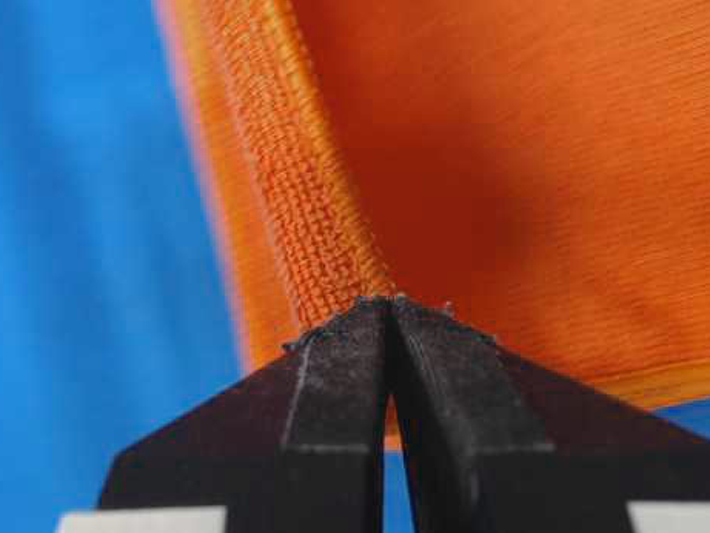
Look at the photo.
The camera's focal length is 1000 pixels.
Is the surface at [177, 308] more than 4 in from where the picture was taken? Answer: yes
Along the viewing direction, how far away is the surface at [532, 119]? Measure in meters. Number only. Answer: 0.23
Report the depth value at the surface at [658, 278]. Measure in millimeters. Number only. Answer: 215
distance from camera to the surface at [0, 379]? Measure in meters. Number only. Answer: 0.24
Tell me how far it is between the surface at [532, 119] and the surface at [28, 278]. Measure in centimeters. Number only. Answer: 13
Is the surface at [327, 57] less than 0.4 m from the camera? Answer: yes
